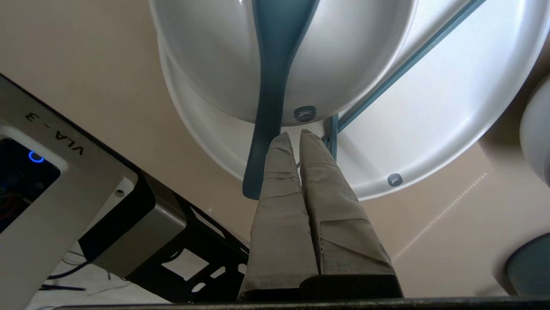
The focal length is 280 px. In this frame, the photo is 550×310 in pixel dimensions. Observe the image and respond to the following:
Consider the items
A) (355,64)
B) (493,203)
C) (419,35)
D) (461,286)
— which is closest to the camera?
(355,64)

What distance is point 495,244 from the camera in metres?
0.306

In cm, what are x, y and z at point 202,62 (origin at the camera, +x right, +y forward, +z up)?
(-3.8, 14.2, 4.8)

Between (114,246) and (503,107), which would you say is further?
(114,246)

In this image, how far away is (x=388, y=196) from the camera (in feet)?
0.869

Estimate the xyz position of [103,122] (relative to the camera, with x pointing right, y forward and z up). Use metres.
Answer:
(-0.140, 0.222, 0.027)

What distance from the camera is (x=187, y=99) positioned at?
0.661 ft

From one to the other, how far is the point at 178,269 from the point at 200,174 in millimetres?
237

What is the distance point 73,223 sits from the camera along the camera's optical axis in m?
0.245

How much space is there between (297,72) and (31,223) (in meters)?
0.240

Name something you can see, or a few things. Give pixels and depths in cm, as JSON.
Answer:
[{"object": "chopstick", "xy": [408, 60], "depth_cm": 18.3}, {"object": "spoon handle", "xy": [268, 107], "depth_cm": 14.2}, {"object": "plate", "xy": [429, 121], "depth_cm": 21.4}]

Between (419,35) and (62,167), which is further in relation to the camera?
(62,167)

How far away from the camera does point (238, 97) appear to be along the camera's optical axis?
0.144 metres

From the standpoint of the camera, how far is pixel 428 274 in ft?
1.110

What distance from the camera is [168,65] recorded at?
0.184 metres

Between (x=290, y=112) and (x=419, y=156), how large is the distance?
0.142 m

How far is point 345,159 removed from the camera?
232mm

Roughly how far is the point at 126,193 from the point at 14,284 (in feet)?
0.506
